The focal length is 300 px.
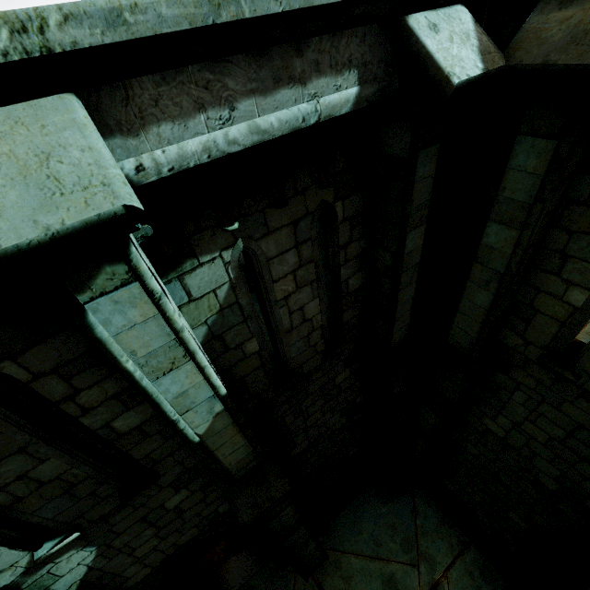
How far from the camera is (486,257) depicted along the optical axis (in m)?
3.72

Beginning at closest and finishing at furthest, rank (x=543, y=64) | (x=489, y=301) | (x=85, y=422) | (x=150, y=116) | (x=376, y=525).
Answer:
1. (x=150, y=116)
2. (x=543, y=64)
3. (x=85, y=422)
4. (x=489, y=301)
5. (x=376, y=525)

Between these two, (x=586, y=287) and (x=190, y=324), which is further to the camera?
(x=586, y=287)

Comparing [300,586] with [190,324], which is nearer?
[190,324]

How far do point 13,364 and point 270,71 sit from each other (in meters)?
2.84

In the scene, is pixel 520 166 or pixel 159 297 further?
pixel 520 166

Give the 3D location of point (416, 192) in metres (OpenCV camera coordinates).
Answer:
(1.31, -1.11, 3.19)

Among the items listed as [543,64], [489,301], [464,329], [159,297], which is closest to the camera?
[159,297]

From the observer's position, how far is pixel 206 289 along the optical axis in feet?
9.37

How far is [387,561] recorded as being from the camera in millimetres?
7426

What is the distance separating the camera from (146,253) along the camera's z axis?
236cm

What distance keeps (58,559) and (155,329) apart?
3.78m

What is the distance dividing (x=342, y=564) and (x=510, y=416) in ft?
19.3

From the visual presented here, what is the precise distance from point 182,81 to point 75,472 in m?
3.77

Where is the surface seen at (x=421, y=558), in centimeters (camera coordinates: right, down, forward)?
(317, 659, 739)

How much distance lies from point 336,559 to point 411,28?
33.9ft

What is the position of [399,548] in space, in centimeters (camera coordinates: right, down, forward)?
(269, 652, 757)

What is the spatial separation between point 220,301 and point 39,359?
1.49 meters

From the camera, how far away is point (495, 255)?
11.8 ft

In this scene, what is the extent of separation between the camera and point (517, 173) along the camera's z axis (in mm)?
3004

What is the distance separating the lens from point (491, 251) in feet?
11.9

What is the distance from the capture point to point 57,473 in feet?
9.75

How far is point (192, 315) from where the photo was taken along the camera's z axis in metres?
2.92
